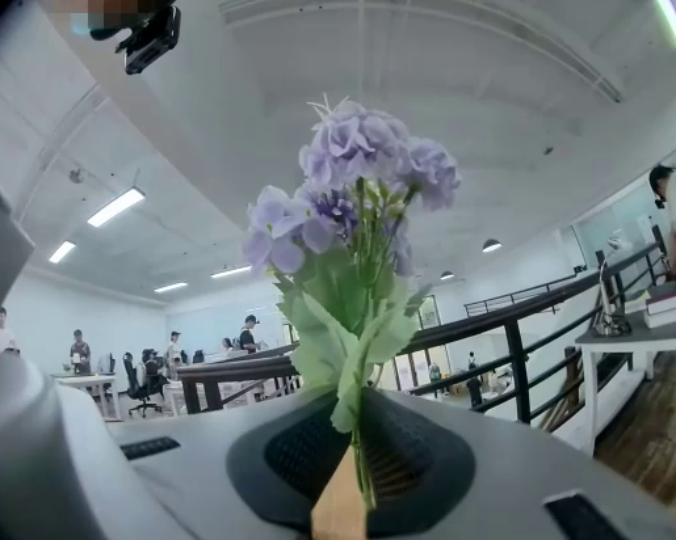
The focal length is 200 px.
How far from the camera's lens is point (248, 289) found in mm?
5537

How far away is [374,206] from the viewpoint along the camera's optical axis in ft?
0.347

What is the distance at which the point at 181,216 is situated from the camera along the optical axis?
3.331 metres

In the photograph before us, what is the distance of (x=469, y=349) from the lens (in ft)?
16.167

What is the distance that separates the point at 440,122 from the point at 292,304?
338.2 cm

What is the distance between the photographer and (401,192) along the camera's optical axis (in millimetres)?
104

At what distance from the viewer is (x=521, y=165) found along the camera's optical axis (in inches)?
117.28

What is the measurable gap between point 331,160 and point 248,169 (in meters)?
1.894

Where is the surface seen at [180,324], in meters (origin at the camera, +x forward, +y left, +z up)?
(5.240, 4.932, -1.602)

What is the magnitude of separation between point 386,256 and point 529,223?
7422mm

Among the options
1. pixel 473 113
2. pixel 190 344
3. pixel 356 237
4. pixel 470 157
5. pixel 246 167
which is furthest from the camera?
pixel 190 344

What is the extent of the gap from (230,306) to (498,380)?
332.77 inches

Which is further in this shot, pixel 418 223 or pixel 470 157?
pixel 418 223

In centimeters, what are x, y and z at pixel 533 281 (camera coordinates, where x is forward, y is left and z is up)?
(383.6, -522.1, -22.6)

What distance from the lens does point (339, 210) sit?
0.109m

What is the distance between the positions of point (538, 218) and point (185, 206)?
8.673 m

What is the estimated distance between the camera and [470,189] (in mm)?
3776

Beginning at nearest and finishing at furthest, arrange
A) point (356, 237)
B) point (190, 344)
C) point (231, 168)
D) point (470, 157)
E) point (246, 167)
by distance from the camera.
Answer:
1. point (356, 237)
2. point (231, 168)
3. point (246, 167)
4. point (470, 157)
5. point (190, 344)

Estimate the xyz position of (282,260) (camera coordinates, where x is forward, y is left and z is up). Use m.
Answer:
(0.115, 0.032, 0.006)

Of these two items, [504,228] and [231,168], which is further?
[504,228]

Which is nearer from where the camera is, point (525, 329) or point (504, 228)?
point (525, 329)

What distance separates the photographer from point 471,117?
2.118 m

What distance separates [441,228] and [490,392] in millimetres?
5196
